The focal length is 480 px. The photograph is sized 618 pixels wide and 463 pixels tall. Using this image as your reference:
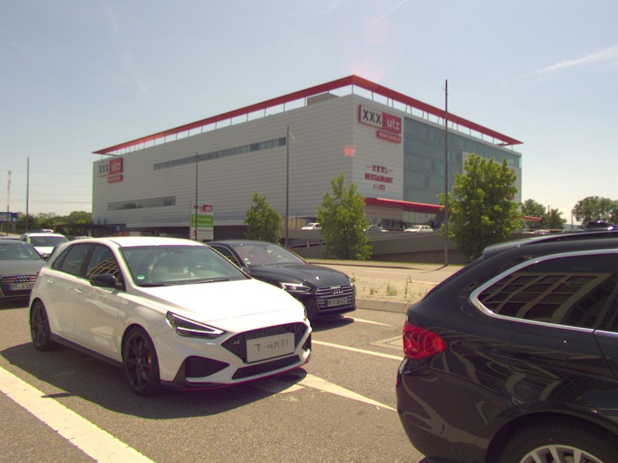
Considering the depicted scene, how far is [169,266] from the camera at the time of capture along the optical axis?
6275 mm

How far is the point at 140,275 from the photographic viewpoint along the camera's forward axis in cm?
509

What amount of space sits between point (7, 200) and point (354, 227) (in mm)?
60307

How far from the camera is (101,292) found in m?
5.06

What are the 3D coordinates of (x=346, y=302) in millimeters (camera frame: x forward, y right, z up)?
(7867, 622, -1127)

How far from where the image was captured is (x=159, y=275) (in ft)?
20.2

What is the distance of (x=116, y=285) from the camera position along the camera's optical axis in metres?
5.06

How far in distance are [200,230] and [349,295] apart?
50484 mm

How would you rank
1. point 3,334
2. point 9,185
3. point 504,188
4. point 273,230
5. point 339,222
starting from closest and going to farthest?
point 3,334 < point 504,188 < point 339,222 < point 273,230 < point 9,185

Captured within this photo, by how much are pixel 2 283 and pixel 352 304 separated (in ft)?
24.0

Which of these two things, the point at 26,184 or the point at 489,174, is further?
the point at 26,184

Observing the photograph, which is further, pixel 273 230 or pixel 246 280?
pixel 273 230

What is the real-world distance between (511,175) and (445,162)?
18.3 feet

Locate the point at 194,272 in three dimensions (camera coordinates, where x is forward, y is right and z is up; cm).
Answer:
(687, -160, -56)

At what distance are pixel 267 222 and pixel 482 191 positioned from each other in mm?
24786

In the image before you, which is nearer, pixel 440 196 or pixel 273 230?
pixel 440 196

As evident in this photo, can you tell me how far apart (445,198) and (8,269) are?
25006mm

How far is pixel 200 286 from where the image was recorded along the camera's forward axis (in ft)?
16.2

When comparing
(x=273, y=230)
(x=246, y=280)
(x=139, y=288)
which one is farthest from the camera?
(x=273, y=230)

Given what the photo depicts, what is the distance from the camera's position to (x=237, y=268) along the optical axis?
6028 millimetres

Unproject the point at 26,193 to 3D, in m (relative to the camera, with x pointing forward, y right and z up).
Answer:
(62.42, -35.60, 4.63)

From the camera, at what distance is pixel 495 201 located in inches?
1313

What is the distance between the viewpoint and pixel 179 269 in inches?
251
